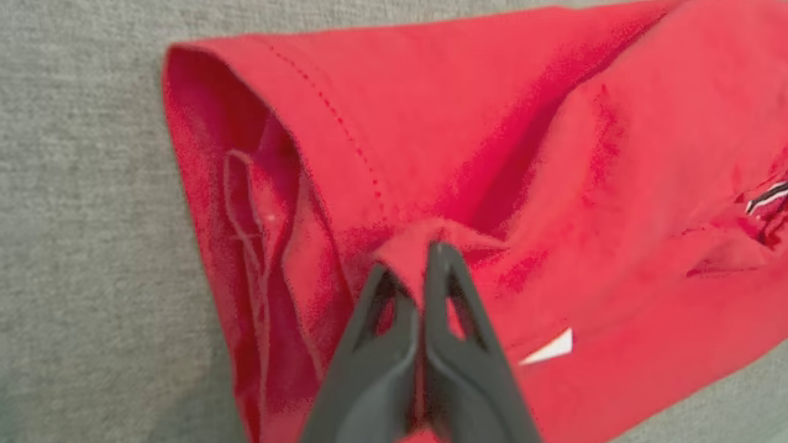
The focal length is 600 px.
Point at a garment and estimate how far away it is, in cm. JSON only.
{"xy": [692, 161], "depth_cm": 17.5}
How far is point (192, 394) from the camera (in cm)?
12.8
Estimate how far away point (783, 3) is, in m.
0.262
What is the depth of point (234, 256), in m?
0.132
